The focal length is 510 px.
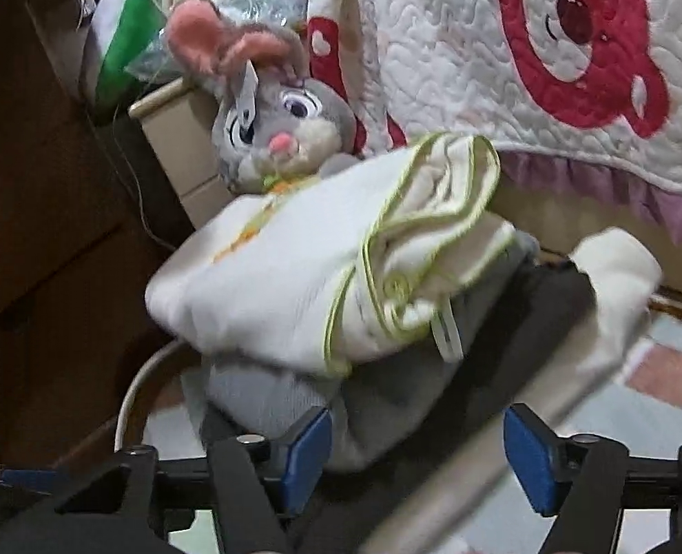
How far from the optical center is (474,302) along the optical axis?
36.6 centimetres

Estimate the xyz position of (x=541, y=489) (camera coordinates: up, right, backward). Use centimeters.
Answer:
(-4.3, 4.0, -9.2)

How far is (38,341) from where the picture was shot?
0.583 metres

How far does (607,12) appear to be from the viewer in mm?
371

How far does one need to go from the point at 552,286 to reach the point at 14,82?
2.044 ft

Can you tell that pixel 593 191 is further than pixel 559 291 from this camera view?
Yes

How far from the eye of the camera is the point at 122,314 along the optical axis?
62.3cm

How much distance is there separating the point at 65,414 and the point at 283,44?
59.5cm

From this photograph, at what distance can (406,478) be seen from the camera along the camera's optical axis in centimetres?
36.2

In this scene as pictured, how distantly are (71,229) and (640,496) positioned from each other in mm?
640

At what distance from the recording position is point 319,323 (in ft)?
0.989

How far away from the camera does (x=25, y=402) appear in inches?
23.15

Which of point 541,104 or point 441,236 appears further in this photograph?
point 541,104

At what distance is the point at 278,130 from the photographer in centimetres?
69.5

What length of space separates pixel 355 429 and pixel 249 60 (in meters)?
0.564

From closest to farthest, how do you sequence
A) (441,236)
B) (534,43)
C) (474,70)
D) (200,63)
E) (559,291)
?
(441,236) → (559,291) → (534,43) → (474,70) → (200,63)

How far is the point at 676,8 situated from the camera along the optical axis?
308mm

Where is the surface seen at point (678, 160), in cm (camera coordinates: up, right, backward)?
(10.7, 28.9, -37.1)

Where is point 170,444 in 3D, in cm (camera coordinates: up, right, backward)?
(-17.7, -19.0, -51.9)

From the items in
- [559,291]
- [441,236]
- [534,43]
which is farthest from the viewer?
[534,43]

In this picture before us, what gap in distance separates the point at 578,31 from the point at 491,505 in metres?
0.436

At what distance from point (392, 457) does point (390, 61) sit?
1.736 ft

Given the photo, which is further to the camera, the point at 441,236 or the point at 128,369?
the point at 128,369
